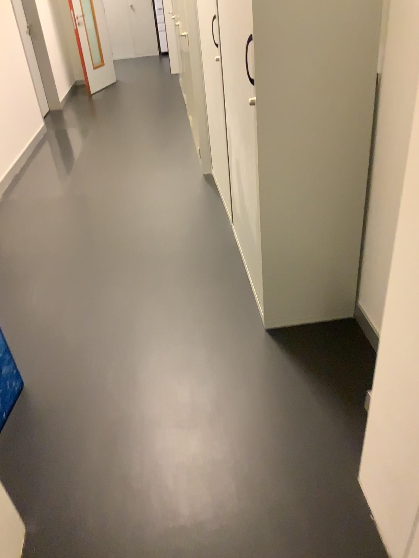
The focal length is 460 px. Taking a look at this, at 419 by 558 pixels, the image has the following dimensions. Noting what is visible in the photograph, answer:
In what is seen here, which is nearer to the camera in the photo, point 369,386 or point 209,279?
point 369,386

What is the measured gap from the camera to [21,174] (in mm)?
4051

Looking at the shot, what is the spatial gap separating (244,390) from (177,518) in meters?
0.54

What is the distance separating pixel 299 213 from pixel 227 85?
0.76 m

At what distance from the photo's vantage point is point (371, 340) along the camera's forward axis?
1.85 m

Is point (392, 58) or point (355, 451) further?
point (355, 451)

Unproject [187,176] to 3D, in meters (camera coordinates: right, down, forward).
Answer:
(-0.17, -0.76, 3.68)

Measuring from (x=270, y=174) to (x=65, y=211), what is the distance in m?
2.05

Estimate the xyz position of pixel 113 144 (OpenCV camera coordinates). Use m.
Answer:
(-0.94, -1.28, 4.59)

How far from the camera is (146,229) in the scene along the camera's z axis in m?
2.95

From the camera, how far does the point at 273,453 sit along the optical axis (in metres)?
1.51

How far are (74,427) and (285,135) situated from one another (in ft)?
4.20

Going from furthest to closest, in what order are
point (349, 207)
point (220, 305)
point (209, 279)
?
point (209, 279) → point (220, 305) → point (349, 207)

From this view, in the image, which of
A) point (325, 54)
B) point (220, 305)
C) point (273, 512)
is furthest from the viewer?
point (220, 305)

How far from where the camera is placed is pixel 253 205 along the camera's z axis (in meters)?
1.98

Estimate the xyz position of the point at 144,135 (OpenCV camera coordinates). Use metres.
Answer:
(-0.66, -1.41, 4.73)

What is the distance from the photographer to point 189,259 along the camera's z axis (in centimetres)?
259

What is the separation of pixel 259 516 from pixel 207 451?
0.28 m

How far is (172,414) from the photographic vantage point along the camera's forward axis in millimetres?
1684

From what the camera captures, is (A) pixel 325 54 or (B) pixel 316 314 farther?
(B) pixel 316 314

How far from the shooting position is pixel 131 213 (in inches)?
125

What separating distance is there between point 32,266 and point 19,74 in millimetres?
2586

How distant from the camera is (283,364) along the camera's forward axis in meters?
1.85
